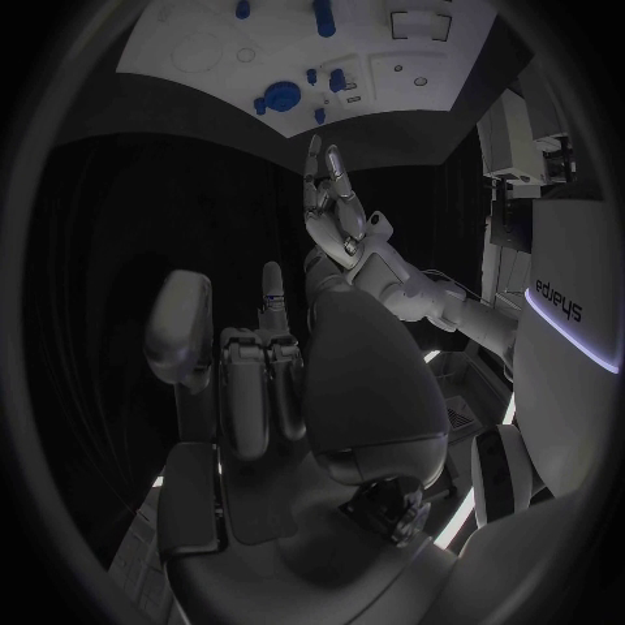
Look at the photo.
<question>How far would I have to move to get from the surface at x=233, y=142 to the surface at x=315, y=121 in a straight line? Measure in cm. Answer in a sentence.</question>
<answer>The straight-line distance between the surface at x=233, y=142 and the surface at x=315, y=121 is 20.4 centimeters.</answer>
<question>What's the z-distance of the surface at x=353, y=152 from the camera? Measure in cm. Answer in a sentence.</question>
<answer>In camera coordinates, the surface at x=353, y=152 has a depth of 49.6 centimeters.</answer>
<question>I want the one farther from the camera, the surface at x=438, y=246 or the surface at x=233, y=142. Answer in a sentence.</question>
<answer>From the camera's viewpoint, the farther of the surface at x=438, y=246 and the surface at x=233, y=142 is the surface at x=438, y=246.</answer>
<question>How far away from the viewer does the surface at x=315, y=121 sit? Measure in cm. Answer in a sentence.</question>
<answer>The camera is separated from the surface at x=315, y=121 by 30.9 centimeters.</answer>
